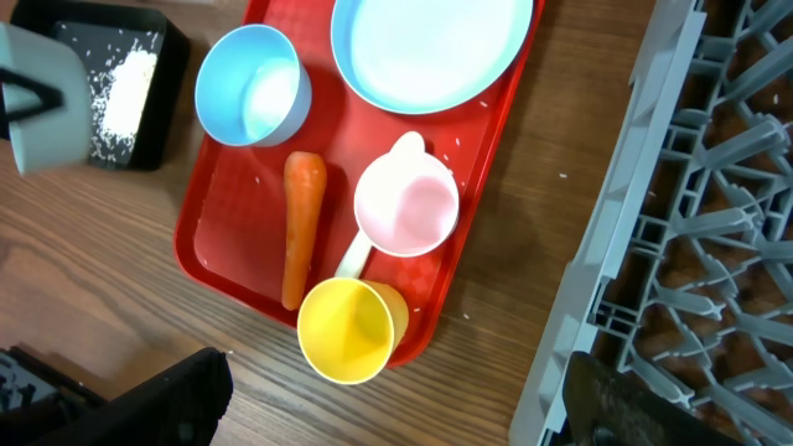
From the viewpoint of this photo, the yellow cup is 35.4 cm away.
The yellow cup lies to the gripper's left.
